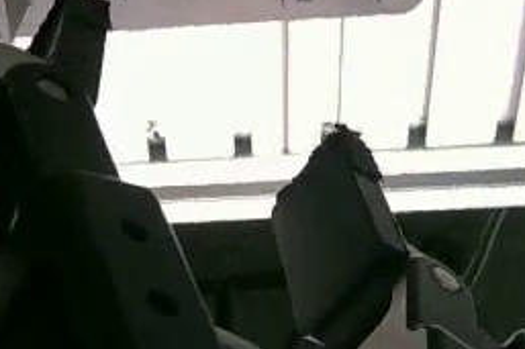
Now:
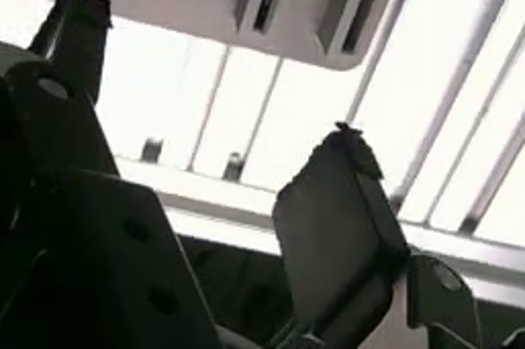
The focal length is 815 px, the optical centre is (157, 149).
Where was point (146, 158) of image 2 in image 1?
[240, 152]
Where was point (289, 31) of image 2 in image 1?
out of view
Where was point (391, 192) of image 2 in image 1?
[498, 121]
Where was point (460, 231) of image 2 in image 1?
out of view
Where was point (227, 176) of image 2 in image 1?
hidden
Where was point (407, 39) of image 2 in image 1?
out of view
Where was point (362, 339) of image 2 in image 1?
on the gripper
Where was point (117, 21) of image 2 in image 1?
[170, 31]
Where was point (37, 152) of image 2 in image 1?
on the gripper
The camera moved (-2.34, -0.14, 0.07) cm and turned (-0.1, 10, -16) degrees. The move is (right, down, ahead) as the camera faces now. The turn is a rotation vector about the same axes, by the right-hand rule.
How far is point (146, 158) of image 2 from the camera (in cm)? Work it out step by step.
Match in image 1: (240, 152)
Lens distortion: small
With the camera's turn undone = (240, 152) rotated by (0.1, -10, 16) degrees = (95, 154)
Shift in x = 95 - 146 = -51 px
Pixels from centre = 95 - 157 = -62 px
Depth = (focal length * move right - pixels from centre * move ahead) / shift = (815 * (-2.34) - (-62) * 0.07) / (-51) = (-1907.1 - (-4.34)) / (-51) = -1902.76 / (-51) = 37.3 cm
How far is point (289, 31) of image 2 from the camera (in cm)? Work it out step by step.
Match in image 1: out of view, so can't triangulate
Depth ≈ 33.5 cm
